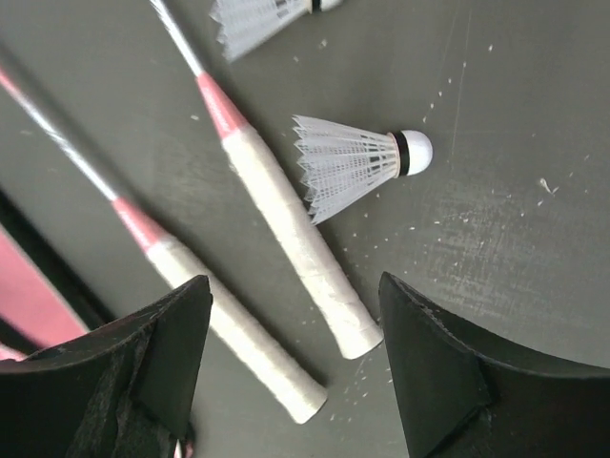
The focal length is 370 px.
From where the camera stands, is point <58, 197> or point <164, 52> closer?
point <164, 52>
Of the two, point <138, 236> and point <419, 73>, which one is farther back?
point <138, 236>
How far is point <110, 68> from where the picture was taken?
0.263 metres
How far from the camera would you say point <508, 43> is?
0.212 metres
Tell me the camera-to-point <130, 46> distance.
0.257 metres
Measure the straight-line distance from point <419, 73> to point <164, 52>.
0.170 metres
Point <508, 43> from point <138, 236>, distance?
0.263 metres
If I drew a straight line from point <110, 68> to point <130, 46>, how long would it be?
0.022 metres
